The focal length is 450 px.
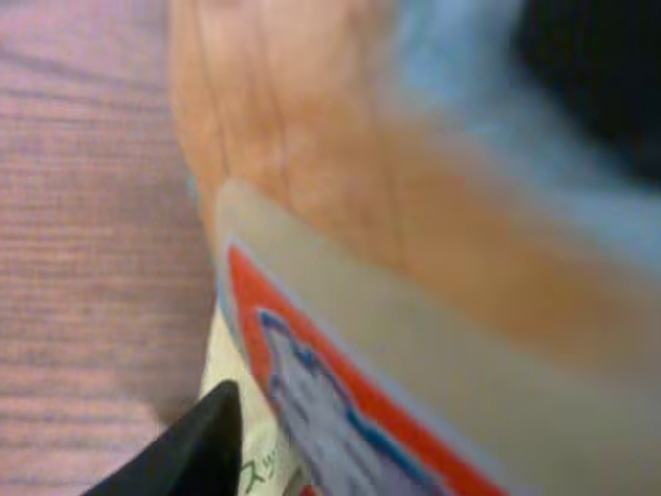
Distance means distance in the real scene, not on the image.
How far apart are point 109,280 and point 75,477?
0.082m

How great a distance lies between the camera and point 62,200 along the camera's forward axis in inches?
8.33

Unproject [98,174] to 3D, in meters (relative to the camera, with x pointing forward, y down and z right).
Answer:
(0.217, -0.036, -0.112)

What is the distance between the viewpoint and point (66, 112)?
0.733ft

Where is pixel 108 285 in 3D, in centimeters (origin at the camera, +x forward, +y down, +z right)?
(20.4, 1.7, -10.1)

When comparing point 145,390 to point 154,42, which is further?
point 154,42

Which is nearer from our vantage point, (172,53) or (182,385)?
(182,385)

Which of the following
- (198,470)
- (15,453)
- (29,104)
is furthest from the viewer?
(29,104)

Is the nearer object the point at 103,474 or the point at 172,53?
the point at 103,474

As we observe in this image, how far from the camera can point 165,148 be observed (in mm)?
225

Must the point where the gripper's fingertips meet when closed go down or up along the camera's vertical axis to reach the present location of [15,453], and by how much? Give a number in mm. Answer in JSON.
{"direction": "down", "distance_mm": 50}

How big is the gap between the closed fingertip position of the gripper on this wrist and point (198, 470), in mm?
31

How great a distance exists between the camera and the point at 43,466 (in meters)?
0.182

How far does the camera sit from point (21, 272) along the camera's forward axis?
0.201m

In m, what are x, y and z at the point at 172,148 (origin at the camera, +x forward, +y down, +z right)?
(0.226, -0.050, -0.079)

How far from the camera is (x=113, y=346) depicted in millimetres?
197

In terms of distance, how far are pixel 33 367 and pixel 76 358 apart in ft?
0.056

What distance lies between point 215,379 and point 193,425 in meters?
0.130

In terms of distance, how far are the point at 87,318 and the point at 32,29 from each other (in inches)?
6.17

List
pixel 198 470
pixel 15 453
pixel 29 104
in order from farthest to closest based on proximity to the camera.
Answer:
pixel 29 104, pixel 15 453, pixel 198 470

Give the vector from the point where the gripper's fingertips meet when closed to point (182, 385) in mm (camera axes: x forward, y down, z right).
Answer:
(102, 26, -65)

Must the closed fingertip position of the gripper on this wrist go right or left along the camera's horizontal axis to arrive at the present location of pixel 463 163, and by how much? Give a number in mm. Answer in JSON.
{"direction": "right", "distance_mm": 55}

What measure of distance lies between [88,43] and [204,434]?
0.237 m

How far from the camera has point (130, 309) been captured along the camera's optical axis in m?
0.202

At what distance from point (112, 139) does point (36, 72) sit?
54 mm

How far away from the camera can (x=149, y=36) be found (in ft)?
0.791

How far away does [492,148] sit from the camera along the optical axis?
18.2cm
